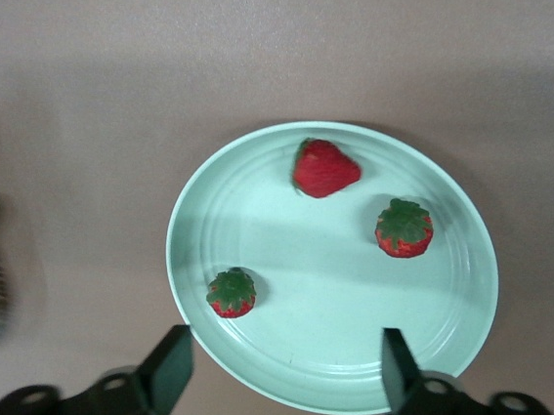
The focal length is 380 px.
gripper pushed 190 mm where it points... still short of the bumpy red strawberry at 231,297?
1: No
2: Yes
1

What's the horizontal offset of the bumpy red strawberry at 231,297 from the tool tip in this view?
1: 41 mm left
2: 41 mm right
1

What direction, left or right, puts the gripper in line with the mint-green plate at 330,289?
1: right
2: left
1

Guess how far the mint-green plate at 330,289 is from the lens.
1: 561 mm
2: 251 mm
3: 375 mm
2

